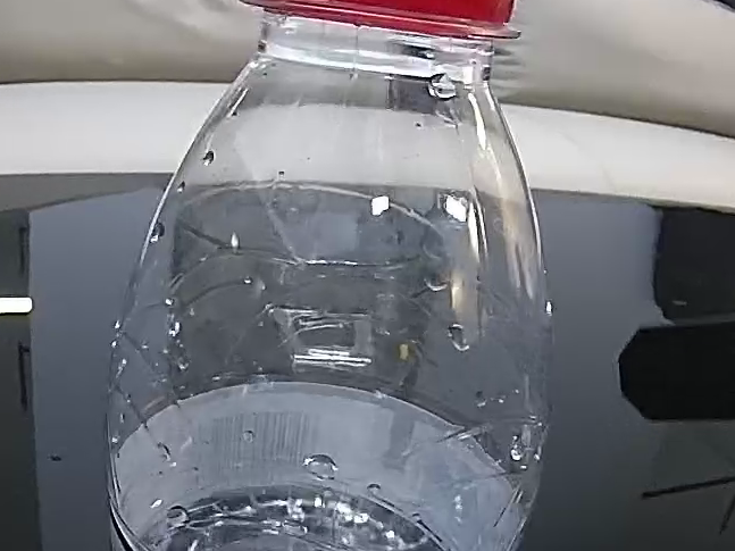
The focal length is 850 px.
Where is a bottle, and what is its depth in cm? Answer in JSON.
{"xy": [330, 408], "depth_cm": 9.2}
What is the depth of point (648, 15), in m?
1.368
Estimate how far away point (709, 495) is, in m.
0.292
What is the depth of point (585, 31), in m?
1.366
